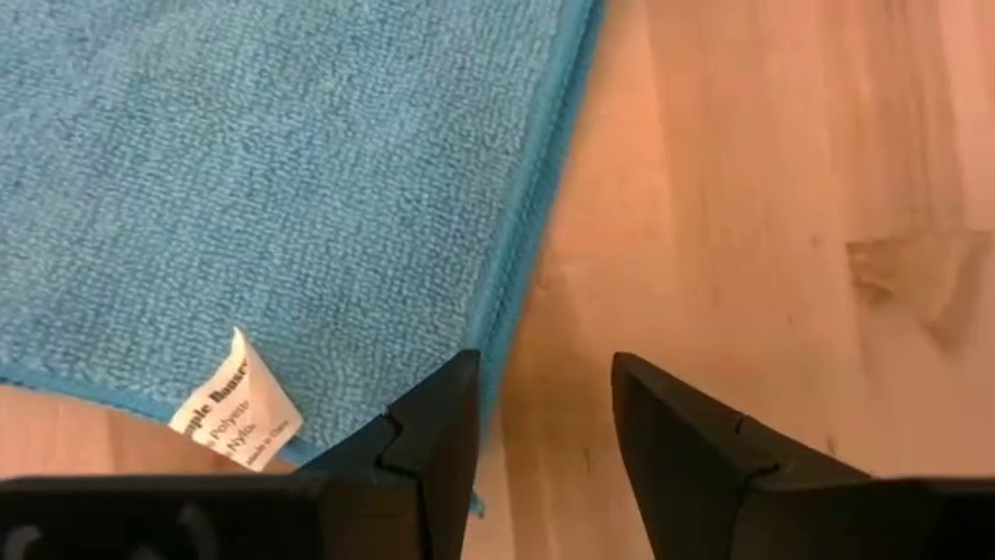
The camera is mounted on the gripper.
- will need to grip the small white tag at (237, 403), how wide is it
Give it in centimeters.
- Probably around 2.1 cm.
